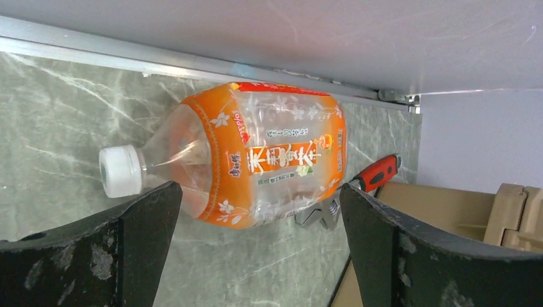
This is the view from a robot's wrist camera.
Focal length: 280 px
Does the cap seen at (x=119, y=160) fall inside the right half of the frame?
no

Would taping a card over the right half of the image leave the cap seen at (x=119, y=160) mostly uncovered?
yes

